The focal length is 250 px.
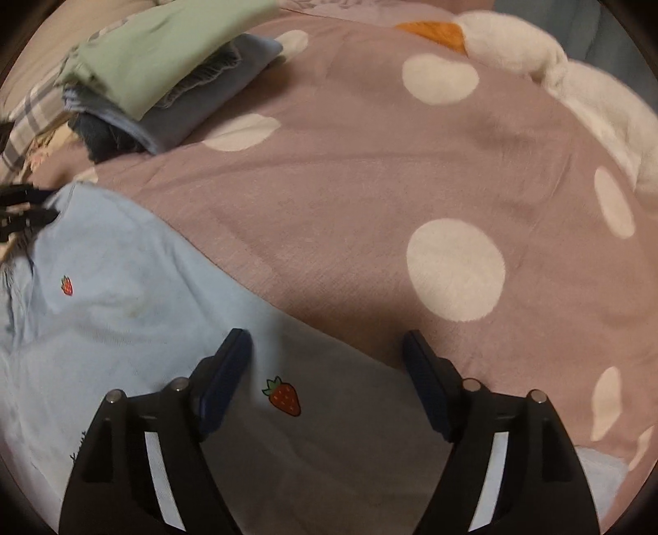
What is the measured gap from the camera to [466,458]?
0.139 ft

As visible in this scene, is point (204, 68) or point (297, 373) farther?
point (204, 68)

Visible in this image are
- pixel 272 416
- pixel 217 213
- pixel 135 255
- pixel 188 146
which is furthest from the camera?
pixel 188 146

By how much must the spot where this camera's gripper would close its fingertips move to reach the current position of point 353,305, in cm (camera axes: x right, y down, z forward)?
(1.1, -1.6, 0.3)

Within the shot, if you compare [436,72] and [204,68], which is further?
[436,72]

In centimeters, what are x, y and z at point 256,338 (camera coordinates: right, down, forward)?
(-3.6, 3.4, 11.4)

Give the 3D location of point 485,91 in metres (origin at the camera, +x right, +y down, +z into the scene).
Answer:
(0.134, -0.153, 0.147)

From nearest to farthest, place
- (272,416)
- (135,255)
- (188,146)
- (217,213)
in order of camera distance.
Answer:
(272,416) < (135,255) < (217,213) < (188,146)

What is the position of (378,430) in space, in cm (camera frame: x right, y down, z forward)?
(2.3, 7.7, 9.9)

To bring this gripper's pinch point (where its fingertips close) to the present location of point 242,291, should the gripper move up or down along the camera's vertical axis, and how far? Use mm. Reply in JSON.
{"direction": "up", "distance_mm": 24}

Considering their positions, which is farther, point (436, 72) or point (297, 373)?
point (436, 72)

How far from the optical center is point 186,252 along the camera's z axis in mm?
129

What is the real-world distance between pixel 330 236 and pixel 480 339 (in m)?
0.110

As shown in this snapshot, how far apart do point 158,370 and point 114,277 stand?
68 millimetres

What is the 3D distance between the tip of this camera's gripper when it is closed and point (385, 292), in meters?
0.038

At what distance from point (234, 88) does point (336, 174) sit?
14.0cm

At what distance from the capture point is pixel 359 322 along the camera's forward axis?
12.8 cm

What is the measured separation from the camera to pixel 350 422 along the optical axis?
10.1 cm

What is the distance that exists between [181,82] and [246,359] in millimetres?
200

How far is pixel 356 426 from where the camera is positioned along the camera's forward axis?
0.330 ft

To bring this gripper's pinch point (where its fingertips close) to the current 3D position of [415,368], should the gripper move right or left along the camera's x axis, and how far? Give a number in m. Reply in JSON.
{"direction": "right", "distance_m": 0.036}

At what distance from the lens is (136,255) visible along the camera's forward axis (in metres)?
0.123

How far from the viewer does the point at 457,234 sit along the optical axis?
15.2 centimetres

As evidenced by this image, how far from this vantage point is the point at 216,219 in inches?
6.08

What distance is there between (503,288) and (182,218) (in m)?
0.225

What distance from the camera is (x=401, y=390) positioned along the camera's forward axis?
0.108 m

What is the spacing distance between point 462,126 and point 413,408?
20.0 cm
